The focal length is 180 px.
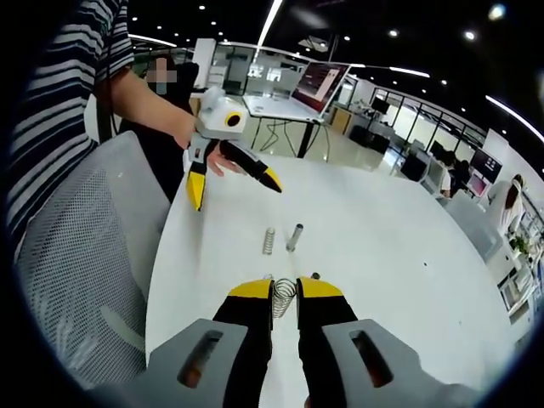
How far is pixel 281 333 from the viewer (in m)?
0.188

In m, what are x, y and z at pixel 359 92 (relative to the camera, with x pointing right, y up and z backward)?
(2.583, 3.498, -4.579)

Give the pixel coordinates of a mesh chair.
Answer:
(76,255)

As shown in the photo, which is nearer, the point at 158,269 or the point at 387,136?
the point at 158,269

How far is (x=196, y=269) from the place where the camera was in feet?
0.766

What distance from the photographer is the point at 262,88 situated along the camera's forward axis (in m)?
4.489

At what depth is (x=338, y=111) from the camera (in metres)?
4.305

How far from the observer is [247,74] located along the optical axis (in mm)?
4191

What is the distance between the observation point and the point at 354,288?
0.867 feet

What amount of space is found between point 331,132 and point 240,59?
336.8 cm

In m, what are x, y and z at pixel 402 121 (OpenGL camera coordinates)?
(3.729, 2.431, -4.117)

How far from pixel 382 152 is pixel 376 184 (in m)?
4.653

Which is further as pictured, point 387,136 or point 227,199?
point 387,136

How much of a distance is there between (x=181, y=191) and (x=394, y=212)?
2.043 ft

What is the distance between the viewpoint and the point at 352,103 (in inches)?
184.58

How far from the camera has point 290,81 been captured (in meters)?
4.419

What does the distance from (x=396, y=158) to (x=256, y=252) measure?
533.6 cm

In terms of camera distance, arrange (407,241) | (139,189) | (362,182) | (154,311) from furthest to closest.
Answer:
(362,182) > (407,241) > (139,189) > (154,311)
